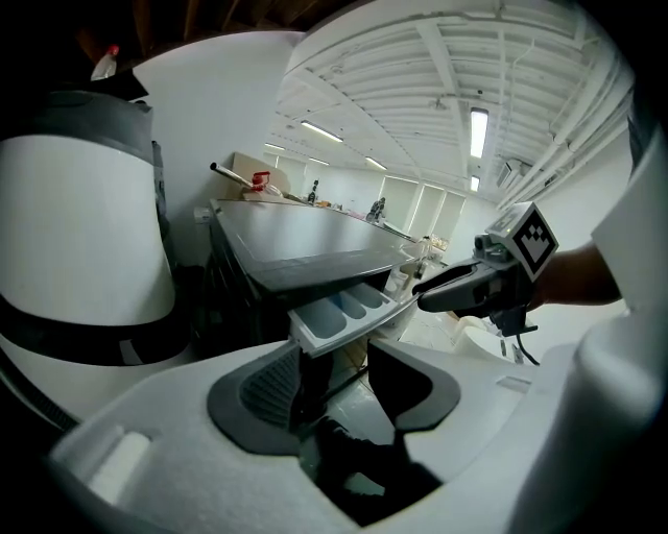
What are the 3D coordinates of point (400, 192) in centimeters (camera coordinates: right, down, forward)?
(264.9, -285.7, 566.0)

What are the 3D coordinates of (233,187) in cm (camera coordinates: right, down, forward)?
(-88.2, -68.1, 117.1)

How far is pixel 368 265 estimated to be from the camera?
235mm

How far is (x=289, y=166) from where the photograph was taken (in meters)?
5.757

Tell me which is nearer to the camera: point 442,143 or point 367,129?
point 442,143

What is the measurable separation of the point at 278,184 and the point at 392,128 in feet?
9.964

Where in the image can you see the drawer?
[343,310]

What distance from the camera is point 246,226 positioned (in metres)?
0.265

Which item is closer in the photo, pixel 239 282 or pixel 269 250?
pixel 239 282

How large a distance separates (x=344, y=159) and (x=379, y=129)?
2802 mm

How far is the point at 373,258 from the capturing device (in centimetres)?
27.0

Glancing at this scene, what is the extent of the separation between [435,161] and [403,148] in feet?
3.092

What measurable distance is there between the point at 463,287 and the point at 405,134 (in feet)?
13.238

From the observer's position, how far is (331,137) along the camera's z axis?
324.5cm

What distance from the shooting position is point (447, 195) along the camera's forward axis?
4.788 meters

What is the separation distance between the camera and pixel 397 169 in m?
5.164

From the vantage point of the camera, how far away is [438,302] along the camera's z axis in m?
0.167

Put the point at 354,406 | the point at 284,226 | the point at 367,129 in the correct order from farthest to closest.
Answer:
the point at 367,129 → the point at 354,406 → the point at 284,226
